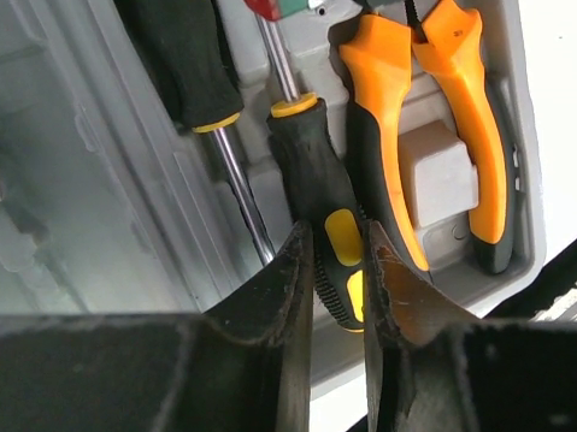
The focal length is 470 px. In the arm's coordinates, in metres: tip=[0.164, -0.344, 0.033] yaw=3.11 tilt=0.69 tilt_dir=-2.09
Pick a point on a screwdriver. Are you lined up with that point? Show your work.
Screwdriver: pixel (318, 187)
Spot straight below the gripper: (337, 234)
Gap right in the picture ≈ -0.008 m
Gap up in the picture ≈ 0.018 m
Picture right, in the arm's axes = (cos(yaw), sin(yaw)) = (cos(3.11), sin(3.11)) = (-1.000, 0.032)
Picture up, in the arm's axes = (-sin(yaw), cos(yaw)) = (-0.032, -1.000)
Move = gap right × picture right + gap up × picture up = -0.008 × (-1.000, 0.032) + 0.018 × (-0.032, -1.000) = (0.007, -0.018) m
New position = tip + move = (0.164, -0.344) + (0.007, -0.018) = (0.171, -0.362) m
Length of the move = √(0.007² + (-0.018)²) = 0.019 m
Lined up (within 0.02 m)? 0.019 < 0.02, so yes
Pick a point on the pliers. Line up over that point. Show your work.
Pliers: pixel (443, 42)
Spot straight below the gripper: (337, 234)
Gap right in the picture ≈ 0.034 m
Gap up in the picture ≈ 0.058 m
Picture right, in the arm's axes = (cos(yaw), sin(yaw)) = (cos(3.11), sin(3.11)) = (-1.000, 0.032)
Picture up, in the arm's axes = (-sin(yaw), cos(yaw)) = (-0.032, -1.000)
Move = gap right × picture right + gap up × picture up = 0.034 × (-1.000, 0.032) + 0.058 × (-0.032, -1.000) = (-0.036, -0.057) m
New position = tip + move = (0.164, -0.344) + (-0.036, -0.057) = (0.128, -0.401) m
Length of the move = √((-0.036)² + (-0.057)²) = 0.067 m
Lined up already (within 0.02 m)? 0.067 ≥ 0.02, so no
